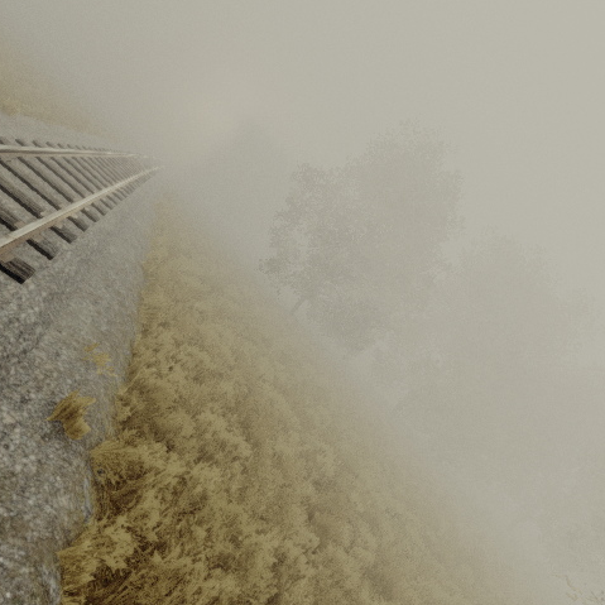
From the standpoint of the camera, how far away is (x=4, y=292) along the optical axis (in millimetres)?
4519

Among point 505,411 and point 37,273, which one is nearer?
point 37,273

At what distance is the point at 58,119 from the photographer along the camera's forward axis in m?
18.1

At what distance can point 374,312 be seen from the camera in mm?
28881

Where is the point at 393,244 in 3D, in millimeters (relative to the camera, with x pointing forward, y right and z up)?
(32509, 7389, 4828)

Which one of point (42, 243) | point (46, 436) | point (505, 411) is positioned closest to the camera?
point (46, 436)

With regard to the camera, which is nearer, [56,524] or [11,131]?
[56,524]

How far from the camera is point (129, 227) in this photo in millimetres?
12309

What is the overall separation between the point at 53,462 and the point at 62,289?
3.01 metres

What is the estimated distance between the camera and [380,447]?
1836 centimetres

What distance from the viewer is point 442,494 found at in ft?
70.1

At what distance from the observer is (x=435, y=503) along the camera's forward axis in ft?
59.1

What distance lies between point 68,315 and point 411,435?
108 feet

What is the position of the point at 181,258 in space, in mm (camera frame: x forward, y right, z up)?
(15093, -4544, 1712)

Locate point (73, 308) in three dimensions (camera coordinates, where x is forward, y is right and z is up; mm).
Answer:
(5806, -3262, -67)

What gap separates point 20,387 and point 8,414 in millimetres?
413

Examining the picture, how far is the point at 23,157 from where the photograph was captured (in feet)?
28.1

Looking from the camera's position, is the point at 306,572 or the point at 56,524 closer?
the point at 56,524

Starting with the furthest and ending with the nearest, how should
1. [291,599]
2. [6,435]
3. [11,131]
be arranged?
[11,131], [291,599], [6,435]

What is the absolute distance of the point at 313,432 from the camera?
11937 millimetres
